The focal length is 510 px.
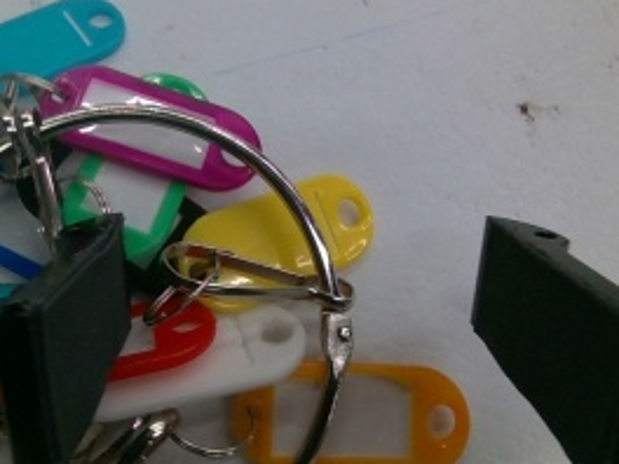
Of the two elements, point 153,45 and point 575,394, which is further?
point 153,45

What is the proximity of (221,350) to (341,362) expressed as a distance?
0.079ft

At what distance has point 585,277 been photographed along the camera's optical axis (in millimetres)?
75

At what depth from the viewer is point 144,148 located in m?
0.105

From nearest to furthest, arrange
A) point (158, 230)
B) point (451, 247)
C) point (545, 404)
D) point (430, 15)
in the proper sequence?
1. point (545, 404)
2. point (158, 230)
3. point (451, 247)
4. point (430, 15)

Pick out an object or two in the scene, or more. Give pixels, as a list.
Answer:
- large metal ring (322, 242)

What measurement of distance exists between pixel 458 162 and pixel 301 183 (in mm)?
46

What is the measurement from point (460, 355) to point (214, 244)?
62 millimetres

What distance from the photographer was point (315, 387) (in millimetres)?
107

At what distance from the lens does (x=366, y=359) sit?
0.380 feet

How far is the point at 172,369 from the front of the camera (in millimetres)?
95

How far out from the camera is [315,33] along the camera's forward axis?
0.489 ft

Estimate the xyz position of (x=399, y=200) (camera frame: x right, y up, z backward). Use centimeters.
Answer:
(2.3, 0.8, -13.3)

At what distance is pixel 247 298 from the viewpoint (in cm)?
10.6

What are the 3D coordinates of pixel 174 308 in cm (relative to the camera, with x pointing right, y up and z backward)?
(-2.7, -1.5, -10.1)

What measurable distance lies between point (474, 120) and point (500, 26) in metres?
0.039

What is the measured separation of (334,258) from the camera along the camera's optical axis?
4.69 inches

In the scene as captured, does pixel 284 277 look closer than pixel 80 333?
No
